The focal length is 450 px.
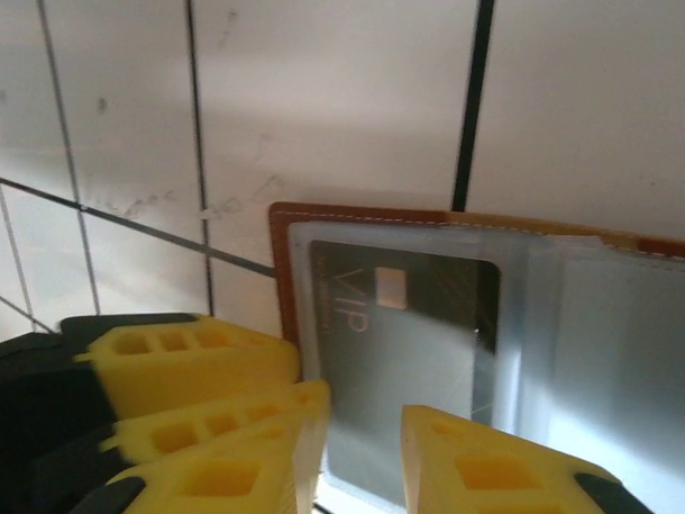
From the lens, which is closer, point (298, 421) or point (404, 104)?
point (298, 421)

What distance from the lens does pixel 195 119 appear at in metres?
0.160

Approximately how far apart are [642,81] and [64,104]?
0.749 feet

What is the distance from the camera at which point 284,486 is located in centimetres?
6.5

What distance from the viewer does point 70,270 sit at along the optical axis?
25.7cm

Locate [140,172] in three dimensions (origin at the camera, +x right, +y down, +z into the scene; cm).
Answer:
(-8.5, -3.6, 18.9)

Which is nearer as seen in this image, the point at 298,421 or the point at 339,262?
the point at 298,421

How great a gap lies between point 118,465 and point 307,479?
39 millimetres

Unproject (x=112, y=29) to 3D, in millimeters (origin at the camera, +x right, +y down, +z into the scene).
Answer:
(-89, -88, 173)

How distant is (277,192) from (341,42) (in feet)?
0.165

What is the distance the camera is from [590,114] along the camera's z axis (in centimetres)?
9.1

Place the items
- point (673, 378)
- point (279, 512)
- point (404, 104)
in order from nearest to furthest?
1. point (279, 512)
2. point (673, 378)
3. point (404, 104)

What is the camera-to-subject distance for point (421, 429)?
7.6cm

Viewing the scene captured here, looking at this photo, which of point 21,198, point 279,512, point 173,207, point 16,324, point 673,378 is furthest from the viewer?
point 16,324

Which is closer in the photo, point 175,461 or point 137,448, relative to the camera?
point 175,461

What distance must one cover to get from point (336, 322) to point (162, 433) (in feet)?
0.175

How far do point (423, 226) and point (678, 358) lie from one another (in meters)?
0.058

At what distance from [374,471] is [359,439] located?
1.2 centimetres

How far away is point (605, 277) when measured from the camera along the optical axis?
87 mm

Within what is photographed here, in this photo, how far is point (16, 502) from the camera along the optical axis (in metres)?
0.086

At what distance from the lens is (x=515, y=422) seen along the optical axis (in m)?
0.106

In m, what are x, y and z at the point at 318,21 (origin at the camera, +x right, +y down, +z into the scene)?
(-0.007, -0.064, 0.121)

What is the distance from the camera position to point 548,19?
9.1cm
